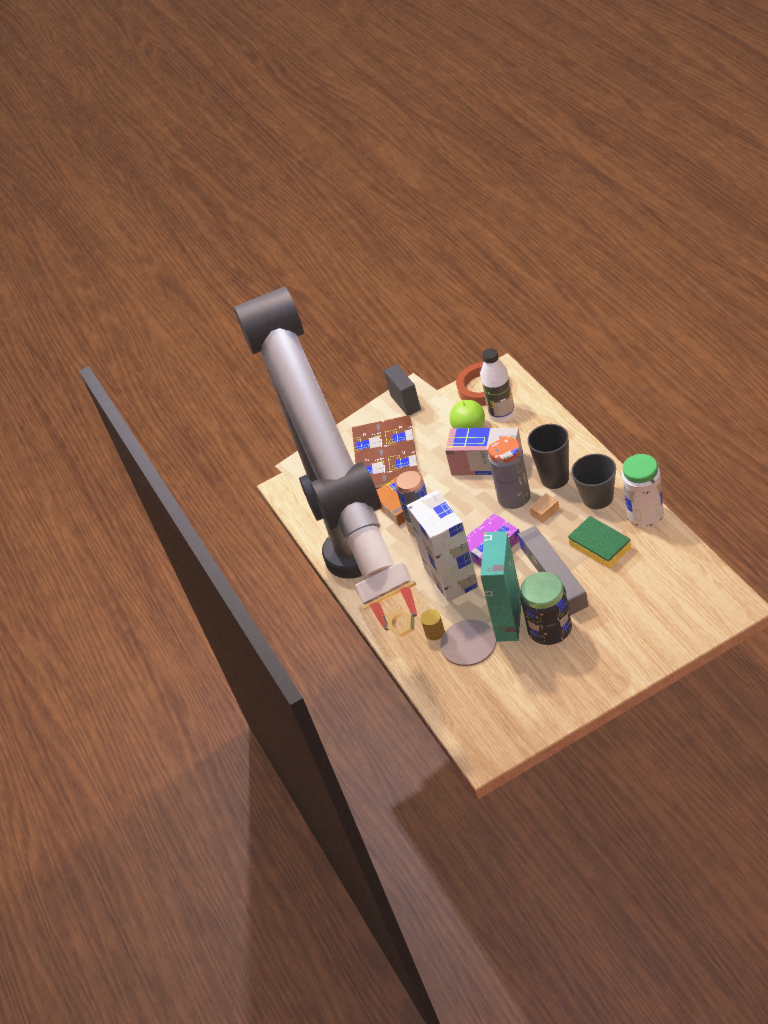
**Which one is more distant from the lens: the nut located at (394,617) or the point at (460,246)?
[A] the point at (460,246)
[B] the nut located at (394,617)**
A

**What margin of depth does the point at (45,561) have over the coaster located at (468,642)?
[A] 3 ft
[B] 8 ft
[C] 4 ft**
C

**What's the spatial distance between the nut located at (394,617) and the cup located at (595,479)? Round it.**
2 ft

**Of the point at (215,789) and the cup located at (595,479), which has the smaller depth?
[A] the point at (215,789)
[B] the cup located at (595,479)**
B

